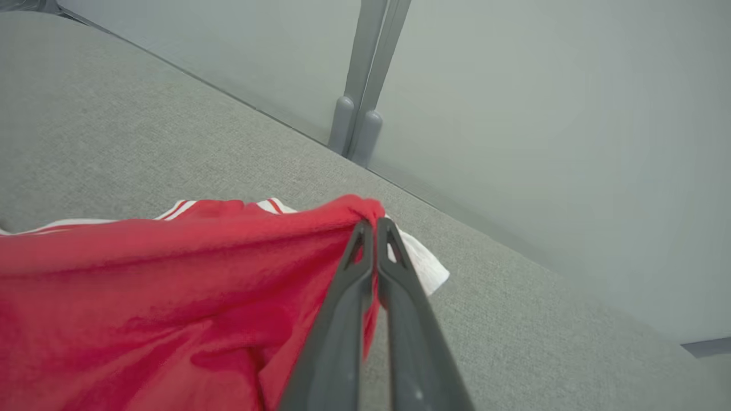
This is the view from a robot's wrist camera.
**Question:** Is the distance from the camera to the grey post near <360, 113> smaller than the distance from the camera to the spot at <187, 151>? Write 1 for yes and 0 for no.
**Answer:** 0

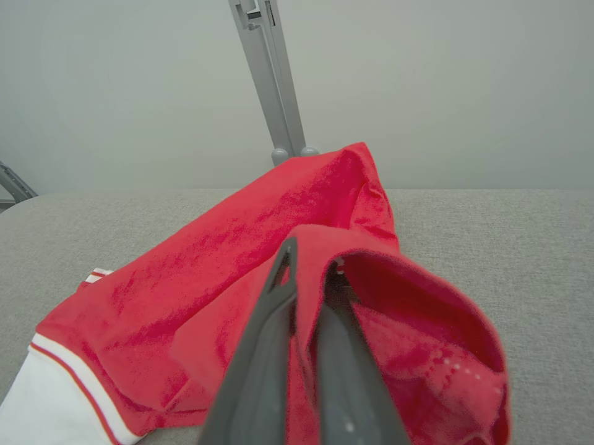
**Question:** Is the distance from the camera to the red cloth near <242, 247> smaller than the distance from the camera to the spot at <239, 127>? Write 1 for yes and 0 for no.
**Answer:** 1

